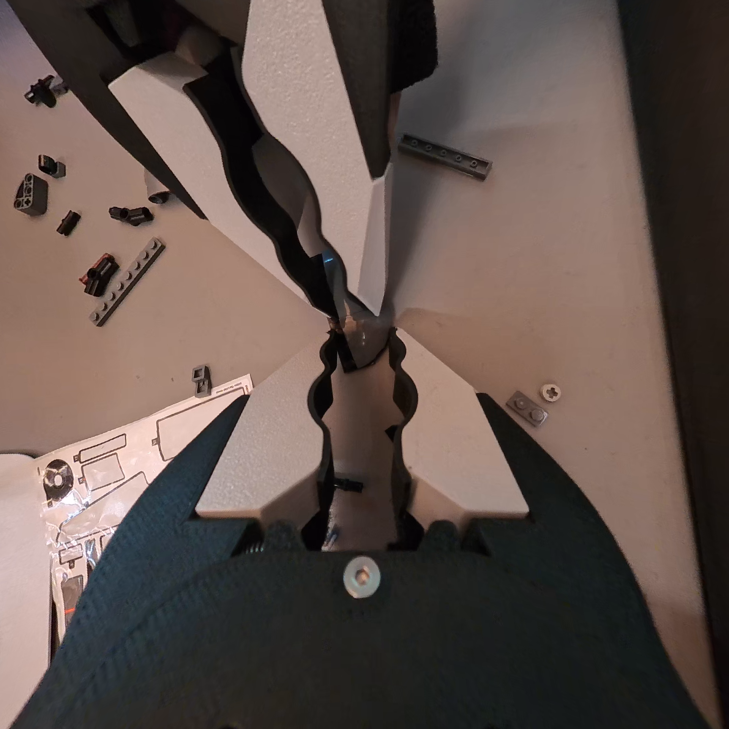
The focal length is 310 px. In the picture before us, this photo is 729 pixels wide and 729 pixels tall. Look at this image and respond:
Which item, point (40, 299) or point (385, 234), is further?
point (40, 299)

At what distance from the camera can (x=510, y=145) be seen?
15.0 cm

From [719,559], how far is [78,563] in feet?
0.998

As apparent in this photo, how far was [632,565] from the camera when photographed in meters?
0.128

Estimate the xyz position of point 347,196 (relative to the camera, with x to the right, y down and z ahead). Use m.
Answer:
(-0.005, -0.050, 0.091)

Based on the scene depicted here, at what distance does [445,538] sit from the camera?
57 mm

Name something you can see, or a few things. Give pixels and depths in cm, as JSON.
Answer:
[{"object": "small grey two-stud plate", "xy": [527, 408], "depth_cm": 13.8}, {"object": "long grey studded plate", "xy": [128, 282], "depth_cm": 18.2}]

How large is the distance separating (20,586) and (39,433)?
89 mm

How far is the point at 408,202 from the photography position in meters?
0.157

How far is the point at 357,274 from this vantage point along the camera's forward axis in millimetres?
113

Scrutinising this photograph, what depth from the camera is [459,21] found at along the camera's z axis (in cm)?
15.9

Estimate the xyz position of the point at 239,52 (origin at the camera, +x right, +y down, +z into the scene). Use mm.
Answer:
(-29, -73, 72)

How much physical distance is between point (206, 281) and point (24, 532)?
18.6 cm

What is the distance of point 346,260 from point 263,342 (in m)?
0.080

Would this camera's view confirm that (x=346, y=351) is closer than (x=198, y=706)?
No

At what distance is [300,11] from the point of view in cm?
6.2

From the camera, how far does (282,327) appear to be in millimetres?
166

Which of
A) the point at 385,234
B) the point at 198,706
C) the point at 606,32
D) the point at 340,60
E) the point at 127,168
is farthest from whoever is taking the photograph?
the point at 127,168
